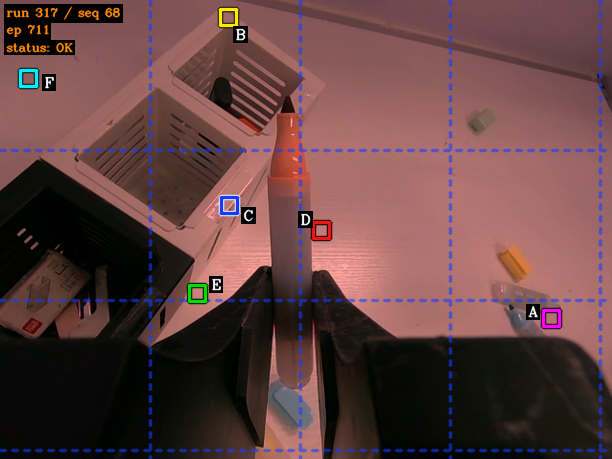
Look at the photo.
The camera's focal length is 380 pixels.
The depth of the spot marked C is 24.2 centimetres.
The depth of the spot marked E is 34.0 centimetres.
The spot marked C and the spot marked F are 28.1 centimetres apart.
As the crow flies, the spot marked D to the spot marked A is 32.9 centimetres.
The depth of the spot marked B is 29.7 centimetres.
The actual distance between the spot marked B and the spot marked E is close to 23.4 centimetres.
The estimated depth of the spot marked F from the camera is 35.8 centimetres.
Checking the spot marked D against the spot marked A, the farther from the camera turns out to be the spot marked A.
